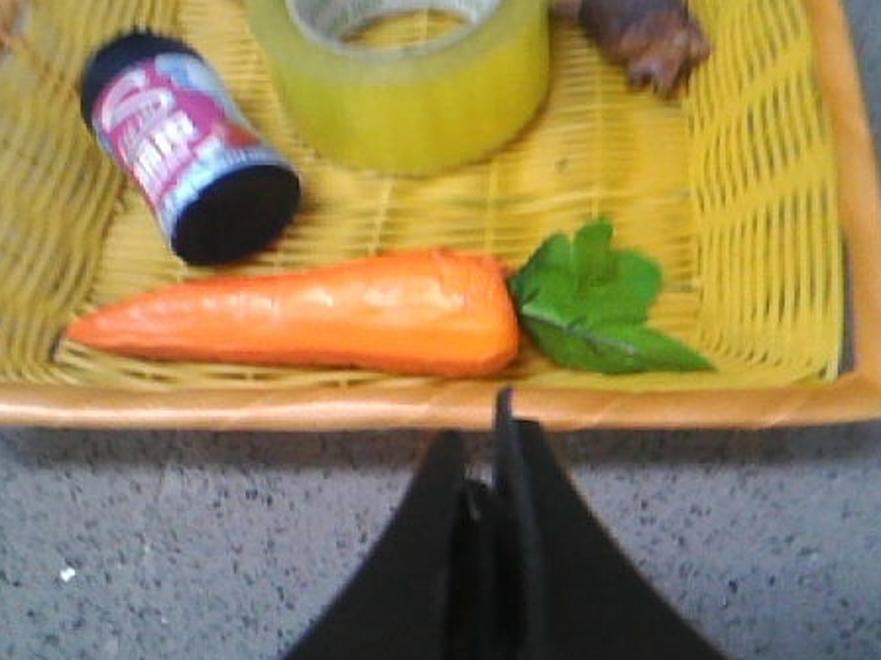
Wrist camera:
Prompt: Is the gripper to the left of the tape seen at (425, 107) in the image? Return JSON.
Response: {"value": false}

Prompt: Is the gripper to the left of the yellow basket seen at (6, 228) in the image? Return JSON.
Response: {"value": false}

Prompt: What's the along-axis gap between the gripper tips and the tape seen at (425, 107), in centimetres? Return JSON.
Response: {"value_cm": 22.7}

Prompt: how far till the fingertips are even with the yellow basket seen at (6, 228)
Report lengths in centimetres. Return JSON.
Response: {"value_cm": 19.4}

